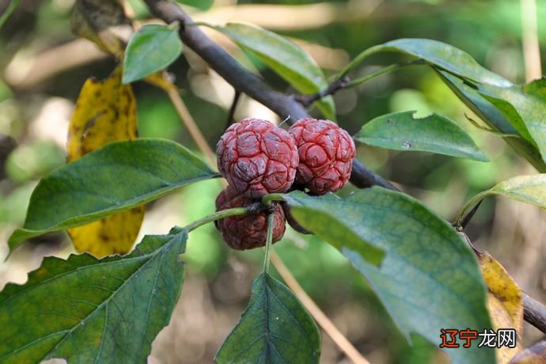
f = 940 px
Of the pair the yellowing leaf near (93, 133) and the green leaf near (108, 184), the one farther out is the yellowing leaf.
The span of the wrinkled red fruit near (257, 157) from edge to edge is 25 mm.
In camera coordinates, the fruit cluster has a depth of 274 mm.
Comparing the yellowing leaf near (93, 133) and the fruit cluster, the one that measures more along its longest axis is the yellowing leaf.
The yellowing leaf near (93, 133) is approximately 28 mm in width.
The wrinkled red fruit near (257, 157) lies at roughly 276 mm from the camera.
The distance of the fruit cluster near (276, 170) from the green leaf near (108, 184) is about 61 mm.
